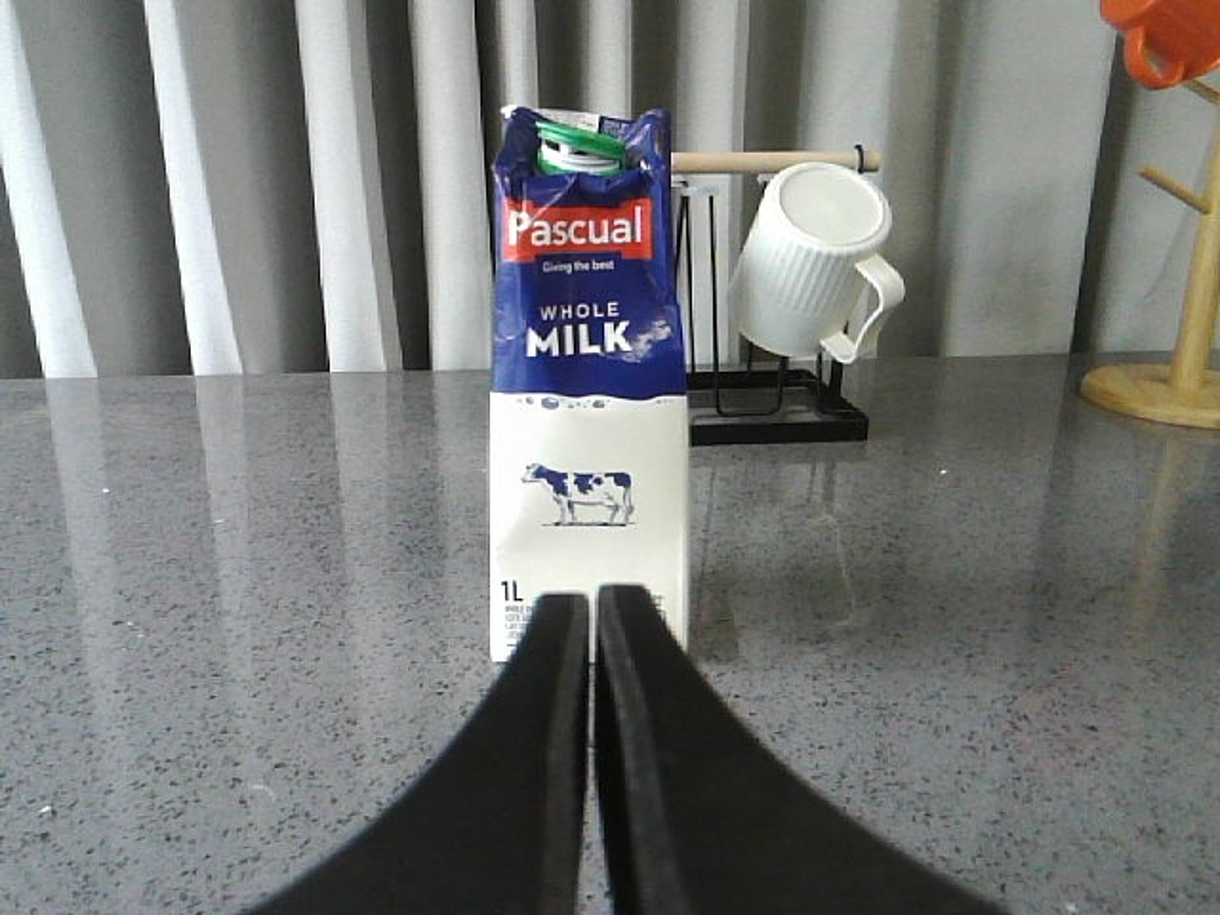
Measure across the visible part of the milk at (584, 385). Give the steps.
Actual size ≈ 6.5 cm
Edge pixels: (492, 385), (685, 385)
Size in the image = 685 - 492 = 193 px
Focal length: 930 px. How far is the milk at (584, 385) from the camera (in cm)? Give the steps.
Distance from the camera = focal length · actual size / size in the image = 930 · 6.5 / 193 = 31.3 cm
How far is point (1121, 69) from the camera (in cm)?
79.1
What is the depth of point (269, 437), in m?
0.608
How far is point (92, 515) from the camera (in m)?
0.493
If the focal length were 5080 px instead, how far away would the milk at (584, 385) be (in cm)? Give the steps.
Distance from the camera = focal length · actual size / size in the image = 5080 · 6.5 / 193 = 171.1 cm
